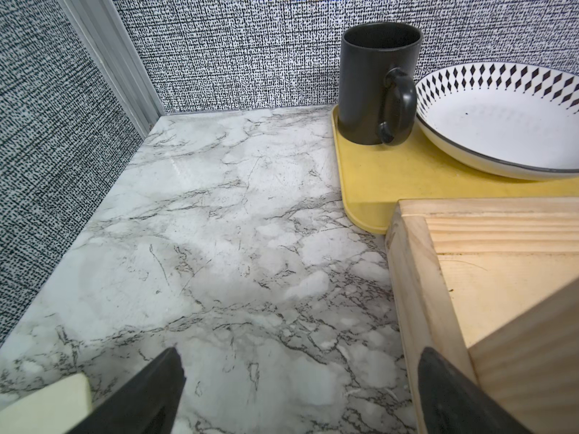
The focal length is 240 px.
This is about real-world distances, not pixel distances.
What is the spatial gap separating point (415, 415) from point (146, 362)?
0.178m

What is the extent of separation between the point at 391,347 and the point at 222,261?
14.6cm

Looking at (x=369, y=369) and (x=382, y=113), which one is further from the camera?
(x=382, y=113)

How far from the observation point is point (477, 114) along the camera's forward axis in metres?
0.294

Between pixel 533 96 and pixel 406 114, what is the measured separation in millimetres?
199

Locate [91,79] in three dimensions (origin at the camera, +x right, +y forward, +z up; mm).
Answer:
(-279, 351, 182)

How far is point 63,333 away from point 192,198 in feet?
0.482

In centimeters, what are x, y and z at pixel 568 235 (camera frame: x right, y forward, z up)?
(20.4, 17.2, -1.3)

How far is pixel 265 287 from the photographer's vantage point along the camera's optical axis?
0.642ft

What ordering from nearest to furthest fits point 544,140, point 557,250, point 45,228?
point 557,250
point 544,140
point 45,228

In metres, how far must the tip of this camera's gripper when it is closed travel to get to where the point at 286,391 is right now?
0.078

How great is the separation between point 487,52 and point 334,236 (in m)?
0.361

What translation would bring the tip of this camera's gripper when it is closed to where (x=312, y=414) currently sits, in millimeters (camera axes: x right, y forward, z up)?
(12, 49, -60)

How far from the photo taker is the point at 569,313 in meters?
0.070

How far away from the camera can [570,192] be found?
0.217 meters

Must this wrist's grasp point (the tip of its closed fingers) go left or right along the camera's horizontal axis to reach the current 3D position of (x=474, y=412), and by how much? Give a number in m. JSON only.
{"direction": "right", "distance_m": 0.049}

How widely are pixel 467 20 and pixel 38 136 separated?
1.809ft

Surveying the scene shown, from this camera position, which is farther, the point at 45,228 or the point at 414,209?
the point at 45,228

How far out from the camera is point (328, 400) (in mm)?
147

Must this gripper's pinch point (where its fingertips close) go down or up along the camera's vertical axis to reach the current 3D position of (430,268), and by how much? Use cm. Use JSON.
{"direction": "up", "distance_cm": 2.4}

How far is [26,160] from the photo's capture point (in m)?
0.273

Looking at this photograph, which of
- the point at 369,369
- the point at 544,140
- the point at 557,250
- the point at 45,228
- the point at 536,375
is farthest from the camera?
the point at 45,228

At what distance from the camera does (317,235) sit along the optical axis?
0.221m

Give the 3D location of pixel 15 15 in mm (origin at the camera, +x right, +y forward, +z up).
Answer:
(-293, 270, 202)

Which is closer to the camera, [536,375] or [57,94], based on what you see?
[536,375]

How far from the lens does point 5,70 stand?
25.9 cm

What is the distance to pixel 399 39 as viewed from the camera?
0.263 m
